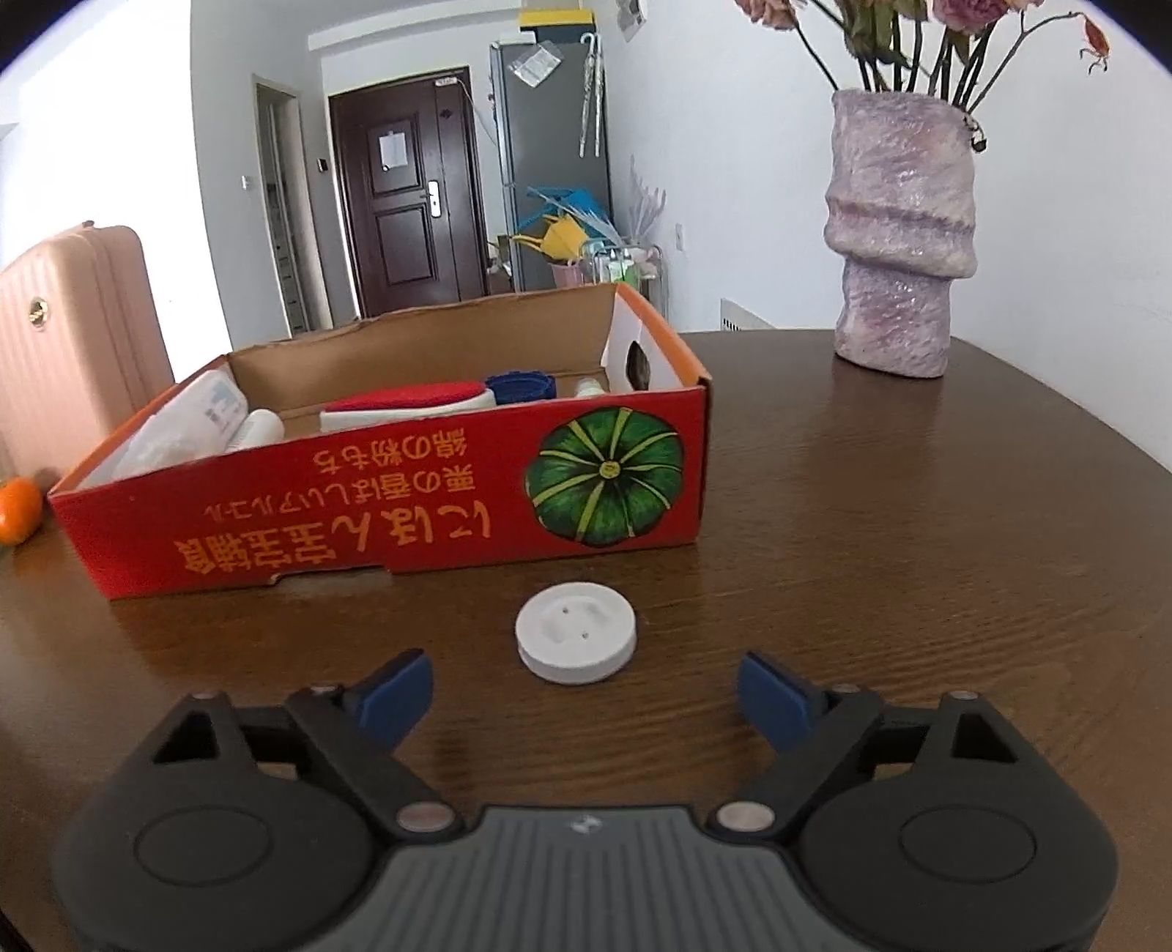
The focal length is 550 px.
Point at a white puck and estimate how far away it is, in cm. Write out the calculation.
Pixel: (576, 633)
Endpoints: (516, 633), (636, 633)
Apparent size = 636 - 516 = 120 px
Physical size ≈ 4.0 cm
Depth = focal length * physical size / apparent size = 550 * 4.0 / 120 = 18.3 cm
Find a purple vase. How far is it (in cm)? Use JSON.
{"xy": [901, 222], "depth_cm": 31.2}
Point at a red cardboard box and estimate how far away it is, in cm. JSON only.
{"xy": [559, 477], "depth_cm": 19.8}
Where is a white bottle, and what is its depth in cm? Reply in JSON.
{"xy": [197, 425], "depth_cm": 21.7}
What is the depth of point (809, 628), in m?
0.181
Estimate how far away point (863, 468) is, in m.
0.269
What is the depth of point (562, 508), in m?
0.206
